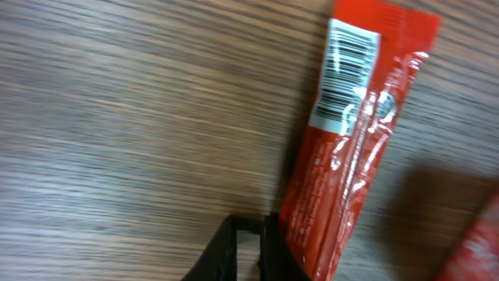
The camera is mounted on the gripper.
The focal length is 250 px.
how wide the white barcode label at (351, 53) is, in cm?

1.5 centimeters.

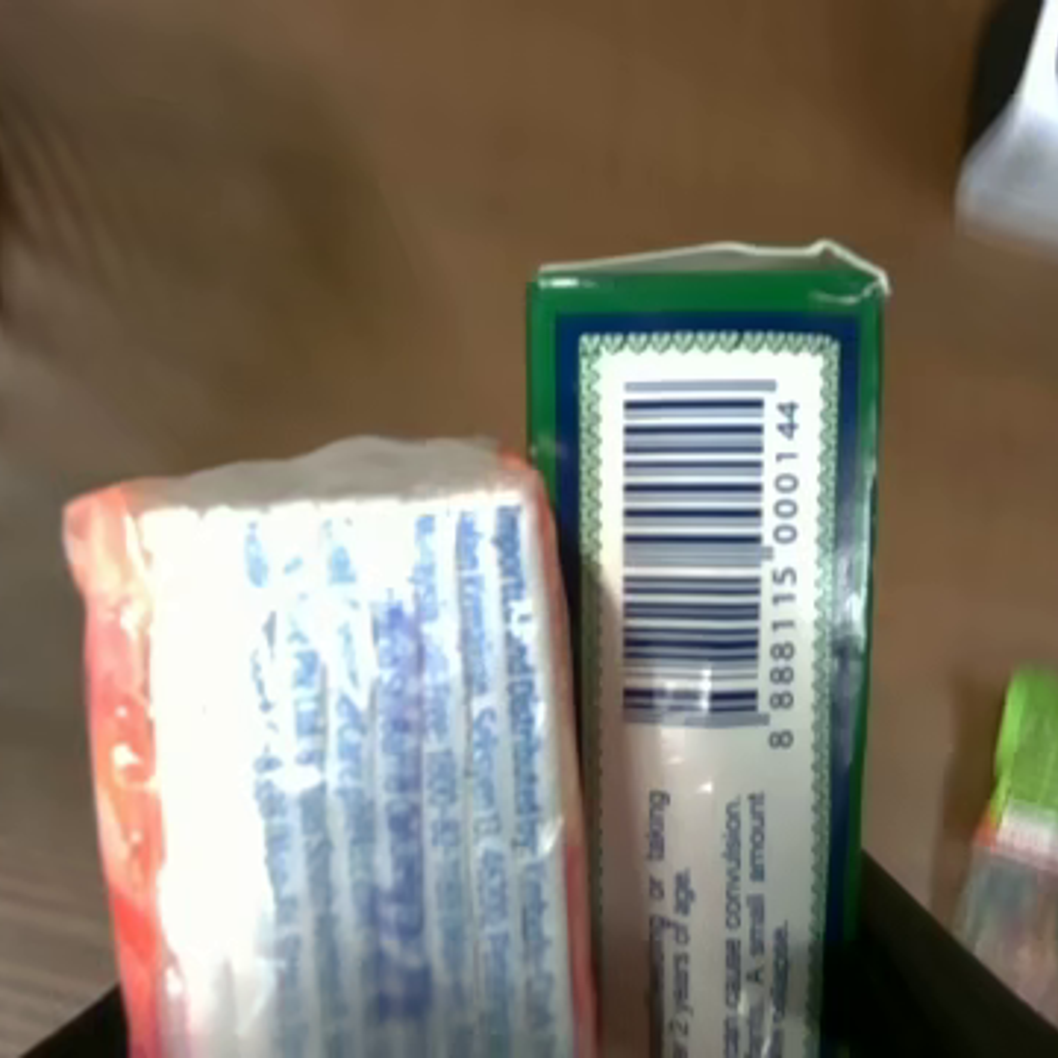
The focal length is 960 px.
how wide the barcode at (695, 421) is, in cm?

1.0 centimeters.

